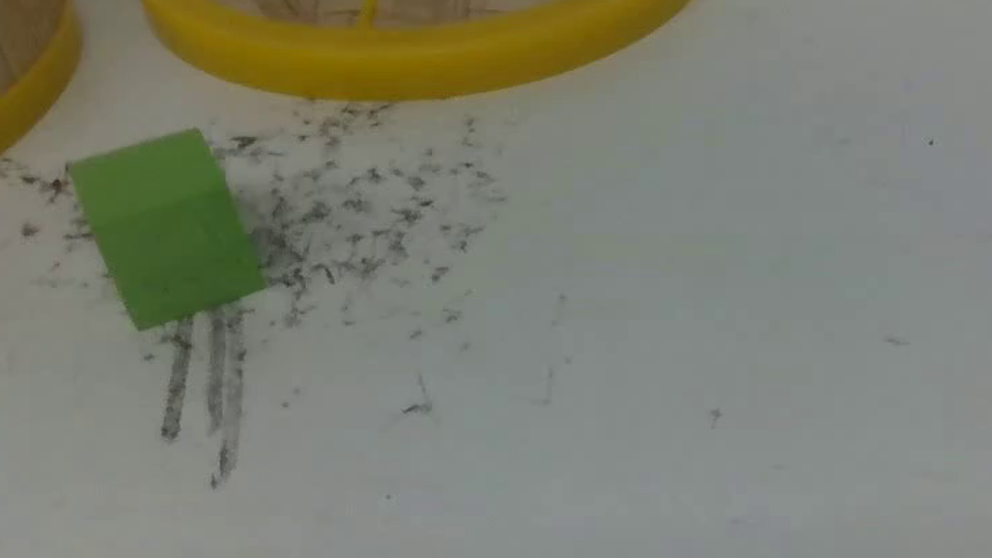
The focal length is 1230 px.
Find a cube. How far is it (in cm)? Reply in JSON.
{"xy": [163, 226], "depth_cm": 27.8}
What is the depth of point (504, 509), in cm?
24.8
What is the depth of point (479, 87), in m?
0.356
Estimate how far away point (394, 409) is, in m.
0.269
